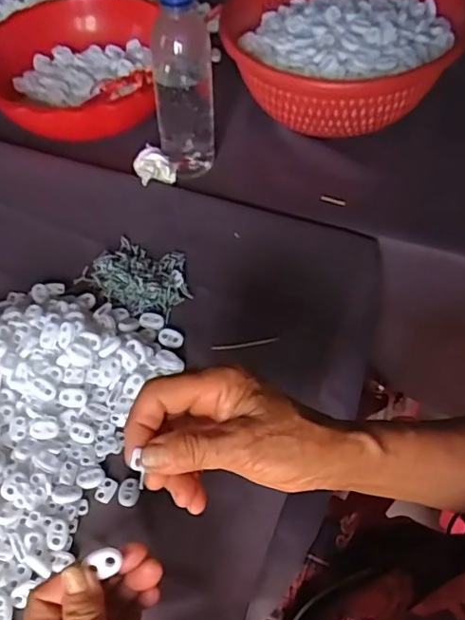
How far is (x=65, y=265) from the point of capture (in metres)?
0.58

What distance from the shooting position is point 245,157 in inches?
28.13

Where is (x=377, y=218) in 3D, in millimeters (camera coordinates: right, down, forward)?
(147, -83, 625)

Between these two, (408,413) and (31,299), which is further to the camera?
(408,413)

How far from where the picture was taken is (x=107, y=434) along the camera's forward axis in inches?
17.58

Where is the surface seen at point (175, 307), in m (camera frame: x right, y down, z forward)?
(-0.052, 0.003, 0.540)

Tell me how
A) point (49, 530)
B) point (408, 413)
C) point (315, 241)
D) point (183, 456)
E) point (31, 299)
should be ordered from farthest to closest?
point (408, 413) > point (315, 241) > point (31, 299) > point (49, 530) > point (183, 456)

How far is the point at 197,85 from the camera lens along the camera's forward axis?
0.67 meters

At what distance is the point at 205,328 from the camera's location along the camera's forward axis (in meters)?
0.52

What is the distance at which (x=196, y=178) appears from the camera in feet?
2.27

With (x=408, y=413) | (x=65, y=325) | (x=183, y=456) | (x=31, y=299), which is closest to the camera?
(x=183, y=456)

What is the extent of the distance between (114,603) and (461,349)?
0.54 meters

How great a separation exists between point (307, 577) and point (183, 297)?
27.4 cm

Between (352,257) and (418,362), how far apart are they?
232mm

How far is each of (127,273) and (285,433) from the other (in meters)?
0.31

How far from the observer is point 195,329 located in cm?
52.0

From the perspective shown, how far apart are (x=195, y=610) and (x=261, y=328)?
0.827 feet

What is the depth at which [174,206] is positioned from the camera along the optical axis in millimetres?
640

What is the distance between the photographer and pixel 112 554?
280 mm

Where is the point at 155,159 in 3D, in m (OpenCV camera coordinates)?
(-0.083, -0.150, 0.675)

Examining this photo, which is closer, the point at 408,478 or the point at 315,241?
the point at 408,478

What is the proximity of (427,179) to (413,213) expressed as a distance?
0.06m
